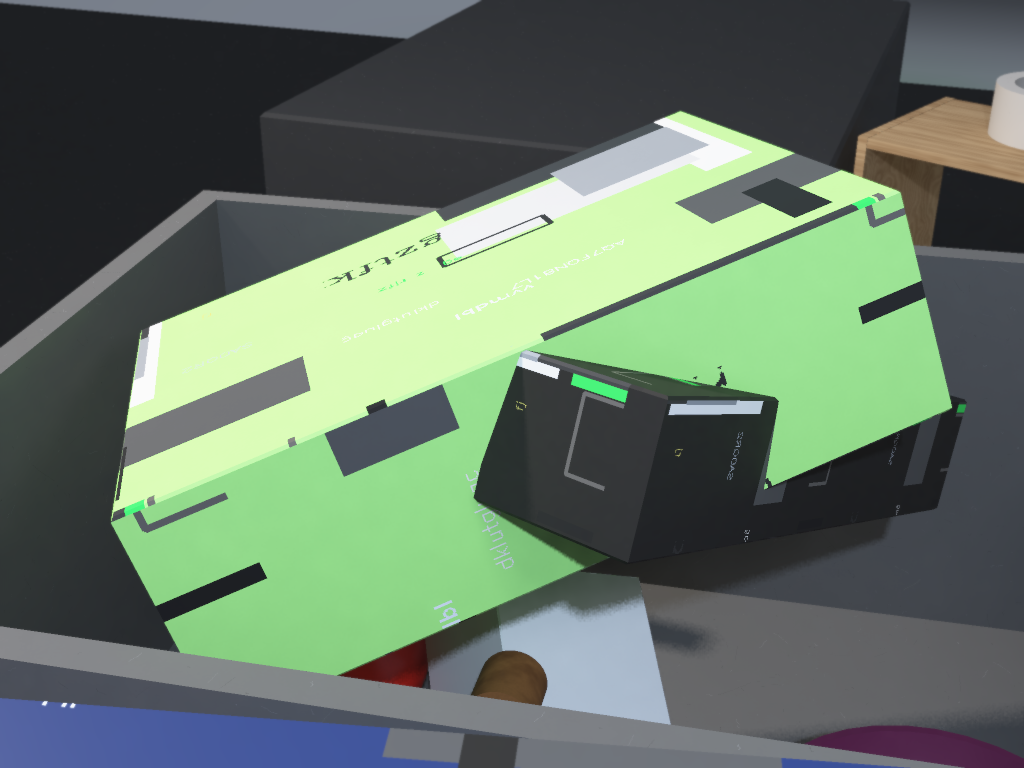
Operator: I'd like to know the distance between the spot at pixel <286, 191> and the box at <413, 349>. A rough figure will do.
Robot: 1.06 m
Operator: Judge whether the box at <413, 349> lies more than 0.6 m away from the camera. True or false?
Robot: false
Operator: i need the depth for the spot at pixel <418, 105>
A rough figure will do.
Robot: 1.36 m
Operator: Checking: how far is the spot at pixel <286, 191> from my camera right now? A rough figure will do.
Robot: 1.36 m
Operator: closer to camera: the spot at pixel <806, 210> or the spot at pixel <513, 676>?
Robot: the spot at pixel <806, 210>
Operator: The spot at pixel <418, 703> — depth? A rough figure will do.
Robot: 0.28 m
